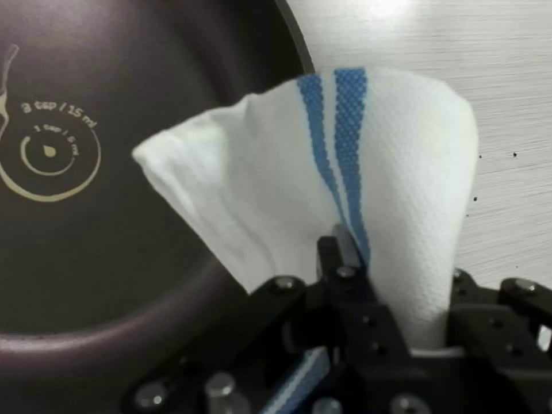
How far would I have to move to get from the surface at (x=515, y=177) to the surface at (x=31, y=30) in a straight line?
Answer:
about 39.3 centimetres
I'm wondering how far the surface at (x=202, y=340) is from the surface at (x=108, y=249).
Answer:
about 20.2 centimetres
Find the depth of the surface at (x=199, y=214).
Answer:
about 19.2 centimetres
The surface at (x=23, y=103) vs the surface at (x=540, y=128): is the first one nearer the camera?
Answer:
yes
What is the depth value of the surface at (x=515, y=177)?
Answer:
about 38.0 centimetres
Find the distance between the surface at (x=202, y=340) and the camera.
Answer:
about 9.8 centimetres
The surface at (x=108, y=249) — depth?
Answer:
about 27.8 centimetres
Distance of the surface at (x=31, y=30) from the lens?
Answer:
about 25.6 centimetres
